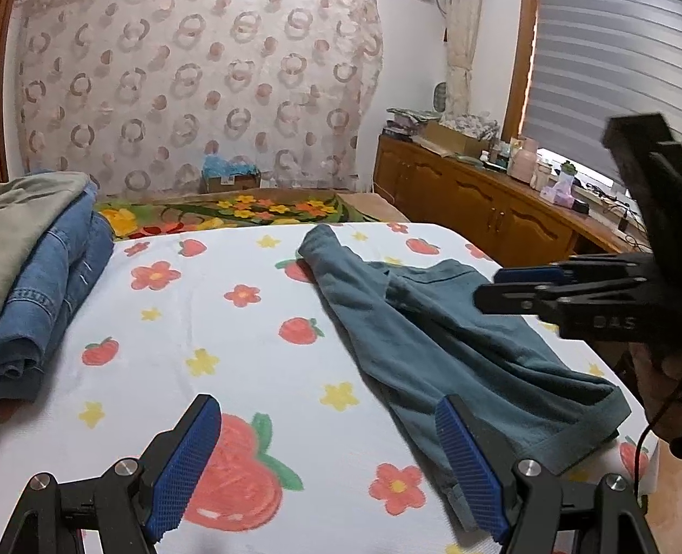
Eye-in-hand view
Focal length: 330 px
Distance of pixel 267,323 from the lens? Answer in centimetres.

It's roughly 26.2 centimetres from the lens.

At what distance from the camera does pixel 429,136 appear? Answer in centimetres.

173.6 centimetres from the camera.

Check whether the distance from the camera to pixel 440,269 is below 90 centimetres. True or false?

true

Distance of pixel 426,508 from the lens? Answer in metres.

Pixel 426,508 sits about 0.145 metres away.

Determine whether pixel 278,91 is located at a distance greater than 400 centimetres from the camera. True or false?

false

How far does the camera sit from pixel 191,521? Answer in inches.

I'd say 4.6 inches.

